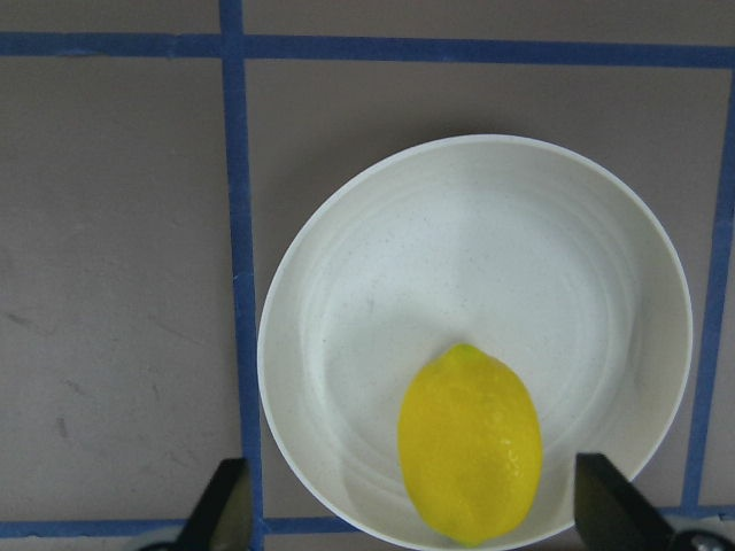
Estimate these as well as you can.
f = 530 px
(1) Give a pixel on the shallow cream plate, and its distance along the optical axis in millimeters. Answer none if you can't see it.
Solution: [345, 287], 254 mm
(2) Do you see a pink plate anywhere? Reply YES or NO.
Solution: NO
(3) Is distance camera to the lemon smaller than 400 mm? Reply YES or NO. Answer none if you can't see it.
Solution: YES
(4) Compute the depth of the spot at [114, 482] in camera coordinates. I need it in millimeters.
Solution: About 274 mm
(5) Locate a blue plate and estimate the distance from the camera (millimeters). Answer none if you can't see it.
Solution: none
